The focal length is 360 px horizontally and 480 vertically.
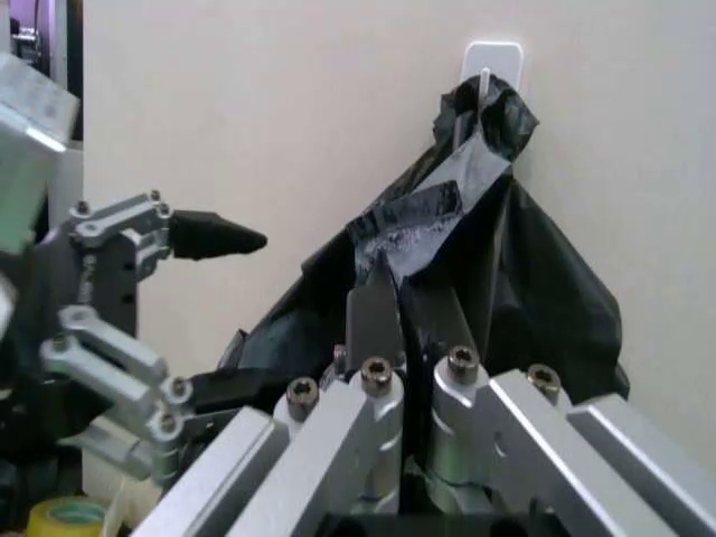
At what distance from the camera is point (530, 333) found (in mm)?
298

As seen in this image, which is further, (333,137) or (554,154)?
(333,137)

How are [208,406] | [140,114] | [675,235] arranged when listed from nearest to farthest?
[208,406]
[675,235]
[140,114]

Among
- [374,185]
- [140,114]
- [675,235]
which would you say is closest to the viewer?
[675,235]

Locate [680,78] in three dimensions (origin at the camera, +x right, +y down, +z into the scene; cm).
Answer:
(25.0, -11.0, 27.6)

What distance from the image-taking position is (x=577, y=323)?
0.29 m

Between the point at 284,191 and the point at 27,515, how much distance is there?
23.67 inches

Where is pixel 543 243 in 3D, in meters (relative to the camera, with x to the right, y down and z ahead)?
(0.153, -0.017, 0.294)

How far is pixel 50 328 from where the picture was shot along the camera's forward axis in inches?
5.82

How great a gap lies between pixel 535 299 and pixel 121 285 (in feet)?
0.95

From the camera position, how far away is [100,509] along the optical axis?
0.60 metres

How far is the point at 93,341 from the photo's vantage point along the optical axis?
0.482 ft

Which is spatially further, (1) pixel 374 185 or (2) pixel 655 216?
(1) pixel 374 185

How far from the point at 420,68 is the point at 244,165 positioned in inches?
9.04

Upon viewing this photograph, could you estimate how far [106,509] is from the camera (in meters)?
0.60

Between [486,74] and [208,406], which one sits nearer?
[208,406]

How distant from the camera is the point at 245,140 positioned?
450 millimetres

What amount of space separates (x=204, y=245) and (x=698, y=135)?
37.1 centimetres

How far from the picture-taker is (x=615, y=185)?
299 millimetres

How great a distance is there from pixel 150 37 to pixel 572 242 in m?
0.55

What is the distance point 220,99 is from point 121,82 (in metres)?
0.19

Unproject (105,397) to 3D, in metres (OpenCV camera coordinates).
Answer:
(-0.097, 0.037, 0.141)

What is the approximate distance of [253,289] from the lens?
0.47 meters
